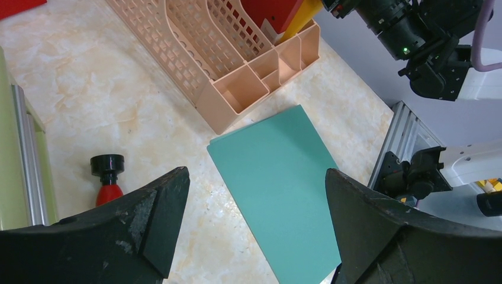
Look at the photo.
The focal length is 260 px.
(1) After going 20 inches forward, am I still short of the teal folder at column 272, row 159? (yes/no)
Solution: no
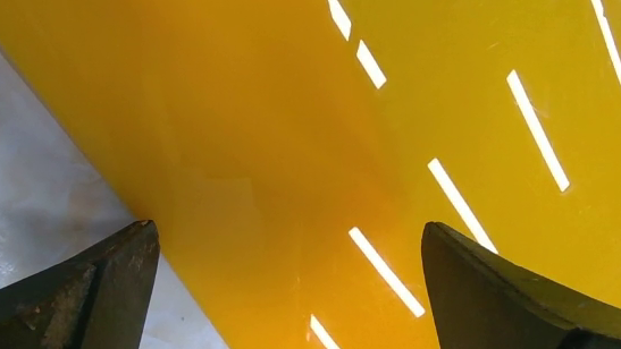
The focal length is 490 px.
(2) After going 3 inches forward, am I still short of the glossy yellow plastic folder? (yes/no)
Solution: no
